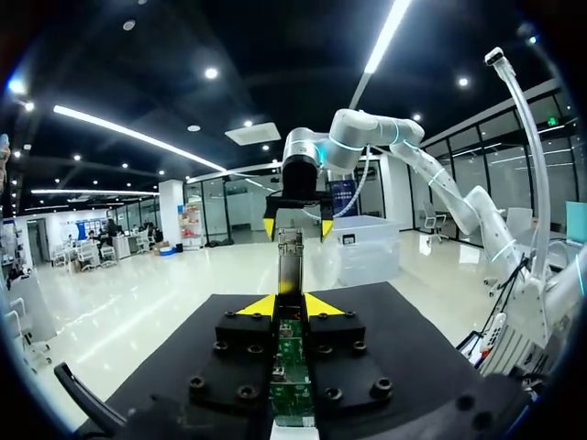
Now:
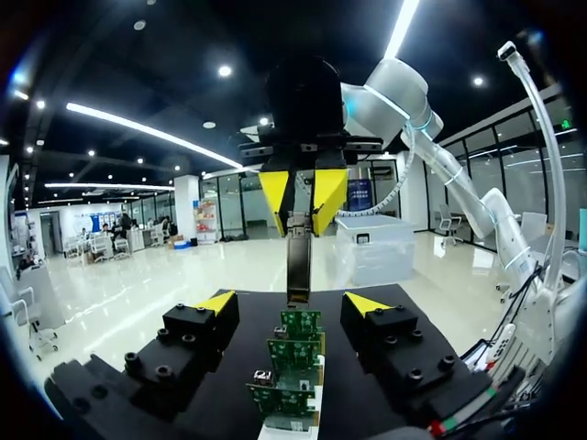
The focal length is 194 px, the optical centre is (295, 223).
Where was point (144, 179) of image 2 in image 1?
[129, 184]
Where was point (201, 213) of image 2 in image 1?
[186, 218]
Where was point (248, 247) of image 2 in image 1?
[233, 251]
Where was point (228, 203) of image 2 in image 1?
[213, 208]
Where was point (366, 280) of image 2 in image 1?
[354, 279]
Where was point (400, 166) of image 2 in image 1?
[383, 166]
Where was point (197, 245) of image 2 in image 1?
[183, 251]
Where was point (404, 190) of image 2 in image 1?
[388, 190]
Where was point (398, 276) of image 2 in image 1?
[386, 274]
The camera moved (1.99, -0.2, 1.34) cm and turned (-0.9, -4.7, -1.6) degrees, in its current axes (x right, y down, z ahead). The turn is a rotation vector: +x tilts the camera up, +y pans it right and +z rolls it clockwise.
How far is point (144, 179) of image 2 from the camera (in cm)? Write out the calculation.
In image 1: (129, 184)
Lens distortion: too large to triangulate
Depth by eye ≈ 499.8 cm
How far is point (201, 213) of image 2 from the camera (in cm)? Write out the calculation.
In image 1: (186, 218)
Lens distortion: too large to triangulate
Depth by eye ≈ 564.0 cm
